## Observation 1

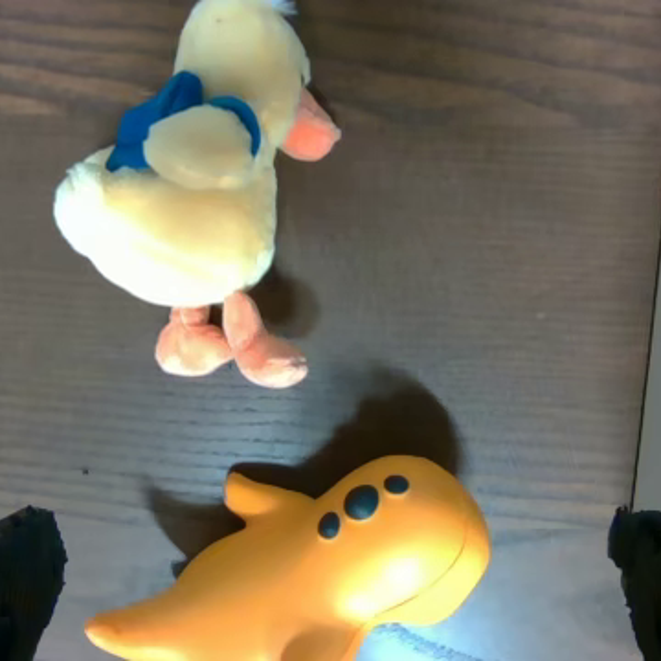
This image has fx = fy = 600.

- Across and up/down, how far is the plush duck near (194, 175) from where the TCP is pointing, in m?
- 0.042 m to the left, 0.035 m up.
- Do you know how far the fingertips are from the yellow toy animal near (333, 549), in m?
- 0.127 m.
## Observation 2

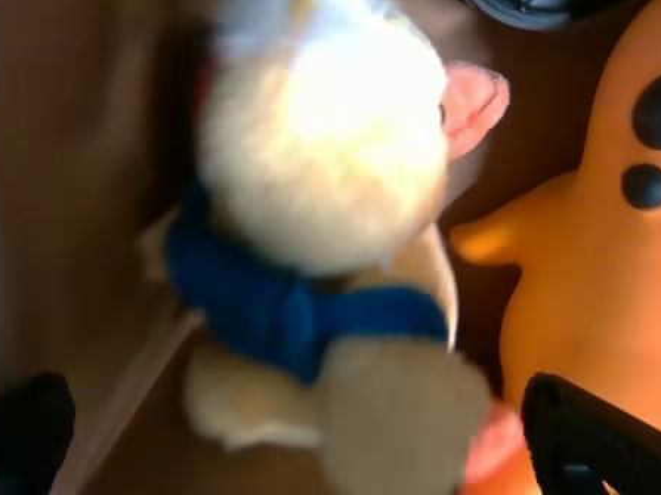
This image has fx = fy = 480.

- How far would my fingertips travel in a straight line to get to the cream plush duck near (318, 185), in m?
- 0.043 m.
